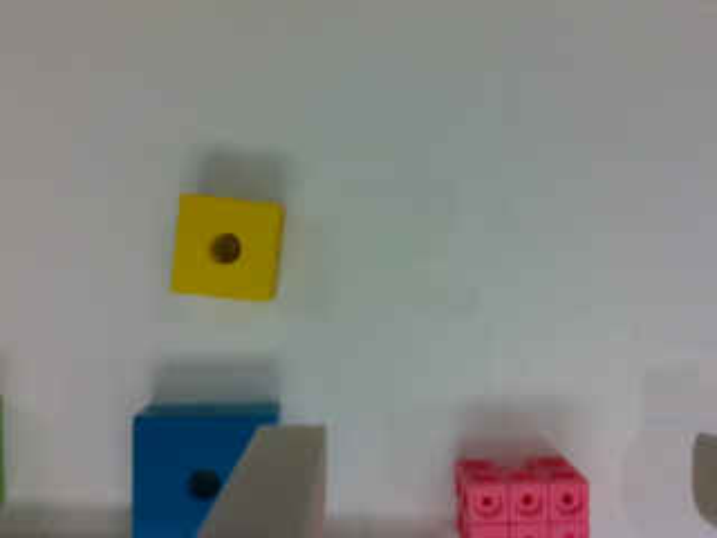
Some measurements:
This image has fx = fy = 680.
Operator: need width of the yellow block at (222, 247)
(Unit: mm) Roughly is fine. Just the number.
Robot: 52
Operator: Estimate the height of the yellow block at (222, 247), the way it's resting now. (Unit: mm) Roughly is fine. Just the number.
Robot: 30
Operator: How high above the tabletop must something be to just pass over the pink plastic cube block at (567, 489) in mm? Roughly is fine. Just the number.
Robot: 38
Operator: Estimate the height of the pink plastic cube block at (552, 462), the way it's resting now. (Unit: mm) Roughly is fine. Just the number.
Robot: 16
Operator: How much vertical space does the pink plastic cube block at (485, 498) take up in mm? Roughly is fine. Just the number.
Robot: 38
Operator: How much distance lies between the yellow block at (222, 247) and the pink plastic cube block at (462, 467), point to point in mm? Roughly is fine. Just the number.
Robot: 170
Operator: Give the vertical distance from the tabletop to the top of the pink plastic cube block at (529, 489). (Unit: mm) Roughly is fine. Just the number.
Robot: 38
